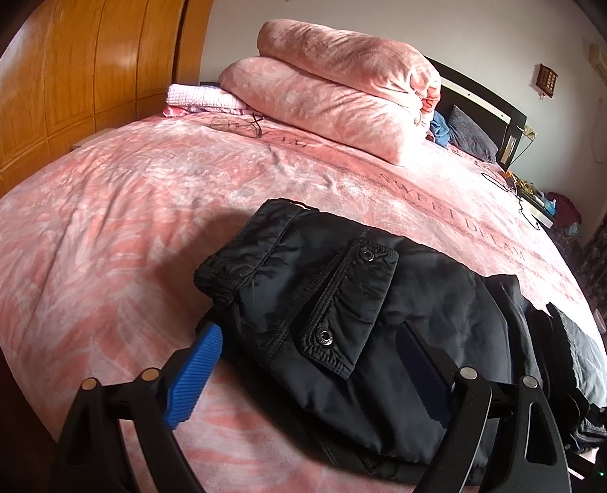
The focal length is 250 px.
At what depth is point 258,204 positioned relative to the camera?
1.022 ft

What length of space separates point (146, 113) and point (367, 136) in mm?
1840

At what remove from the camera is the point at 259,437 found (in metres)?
0.120

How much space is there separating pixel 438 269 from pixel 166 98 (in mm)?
850

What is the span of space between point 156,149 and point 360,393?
50.6 centimetres

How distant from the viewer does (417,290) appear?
0.606 feet

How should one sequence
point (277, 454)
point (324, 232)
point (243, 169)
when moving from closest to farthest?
1. point (277, 454)
2. point (324, 232)
3. point (243, 169)

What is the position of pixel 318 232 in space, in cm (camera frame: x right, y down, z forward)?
(1.3, -1.3, 21.6)

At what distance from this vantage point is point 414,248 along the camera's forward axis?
8.74 inches

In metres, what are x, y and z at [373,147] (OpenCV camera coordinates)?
(0.179, -0.257, 0.578)

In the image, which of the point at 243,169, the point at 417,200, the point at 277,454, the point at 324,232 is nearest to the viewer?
the point at 277,454

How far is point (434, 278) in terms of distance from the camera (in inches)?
7.80

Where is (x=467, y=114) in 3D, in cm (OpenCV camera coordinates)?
(118.9, -98.5, 129.3)

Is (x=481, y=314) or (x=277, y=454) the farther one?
(x=481, y=314)

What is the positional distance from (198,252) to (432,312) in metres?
0.221

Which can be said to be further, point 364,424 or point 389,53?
point 389,53

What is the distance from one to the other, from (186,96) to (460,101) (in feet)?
5.734

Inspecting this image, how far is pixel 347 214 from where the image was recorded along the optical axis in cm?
33.8

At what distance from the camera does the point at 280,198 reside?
0.824 ft

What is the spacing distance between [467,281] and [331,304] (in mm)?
154

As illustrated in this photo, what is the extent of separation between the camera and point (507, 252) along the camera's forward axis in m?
0.399

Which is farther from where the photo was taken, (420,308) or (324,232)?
(324,232)

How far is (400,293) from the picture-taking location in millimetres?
180
